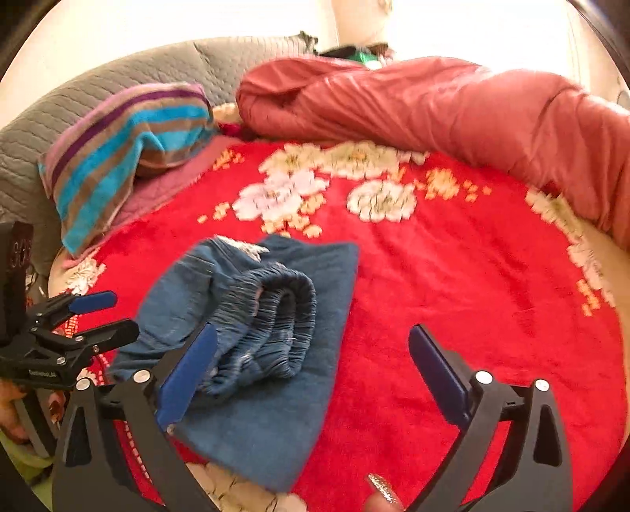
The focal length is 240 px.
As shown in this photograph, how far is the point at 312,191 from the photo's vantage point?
38.2 centimetres

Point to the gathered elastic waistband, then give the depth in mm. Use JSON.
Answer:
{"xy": [272, 315], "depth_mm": 175}

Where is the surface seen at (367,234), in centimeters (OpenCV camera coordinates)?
(6.8, -3.2, 29.5)

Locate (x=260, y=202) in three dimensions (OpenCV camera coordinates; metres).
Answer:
(-0.087, -0.095, 0.389)

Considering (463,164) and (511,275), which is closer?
(511,275)

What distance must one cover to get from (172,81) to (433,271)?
114.0cm

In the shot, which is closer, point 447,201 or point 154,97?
point 447,201

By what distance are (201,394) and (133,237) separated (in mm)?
413

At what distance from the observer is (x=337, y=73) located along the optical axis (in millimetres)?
576

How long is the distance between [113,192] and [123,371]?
1.663ft

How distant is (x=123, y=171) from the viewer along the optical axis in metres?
0.424

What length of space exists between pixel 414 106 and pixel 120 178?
2.272ft

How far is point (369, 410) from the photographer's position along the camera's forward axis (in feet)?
0.478

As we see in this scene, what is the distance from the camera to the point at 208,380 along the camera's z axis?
13.3cm

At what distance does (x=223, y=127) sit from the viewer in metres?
0.698

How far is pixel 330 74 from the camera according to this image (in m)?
0.586

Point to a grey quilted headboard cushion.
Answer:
[117,79]

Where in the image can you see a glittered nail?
[382, 488]

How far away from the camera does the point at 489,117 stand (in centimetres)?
31.2

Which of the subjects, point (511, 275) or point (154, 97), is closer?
point (511, 275)
